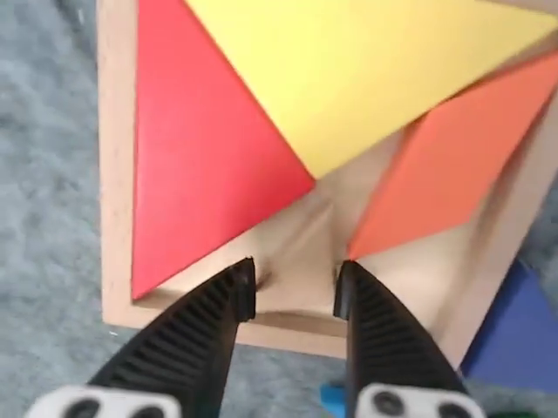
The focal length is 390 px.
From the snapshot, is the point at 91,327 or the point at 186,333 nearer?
the point at 186,333

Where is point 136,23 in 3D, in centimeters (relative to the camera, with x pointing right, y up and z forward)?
(-3.3, 4.3, 9.5)

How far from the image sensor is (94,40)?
103 mm

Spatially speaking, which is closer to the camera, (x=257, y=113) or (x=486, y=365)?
(x=257, y=113)

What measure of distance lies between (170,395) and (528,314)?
4.41 inches

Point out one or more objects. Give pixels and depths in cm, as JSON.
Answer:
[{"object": "orange parallelogram", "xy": [453, 165], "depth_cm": 10.7}, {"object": "red triangle", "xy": [200, 156], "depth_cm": 10.7}, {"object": "large yellow triangle", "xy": [349, 70], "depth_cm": 9.6}]

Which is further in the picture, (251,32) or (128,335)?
(128,335)

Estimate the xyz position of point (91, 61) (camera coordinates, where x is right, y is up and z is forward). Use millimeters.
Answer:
(-49, 38, 105)

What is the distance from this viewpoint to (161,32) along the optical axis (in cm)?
9.5

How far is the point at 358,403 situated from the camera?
73 mm

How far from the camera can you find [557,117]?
0.337 ft

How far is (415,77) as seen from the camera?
0.096 metres

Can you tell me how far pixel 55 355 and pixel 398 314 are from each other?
0.130 meters

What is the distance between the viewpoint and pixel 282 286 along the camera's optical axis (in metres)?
0.130

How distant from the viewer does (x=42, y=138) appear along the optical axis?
0.377ft

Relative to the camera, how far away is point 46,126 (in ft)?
0.372

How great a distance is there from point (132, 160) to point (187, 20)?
0.131 ft

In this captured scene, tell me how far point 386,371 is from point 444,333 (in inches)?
2.44
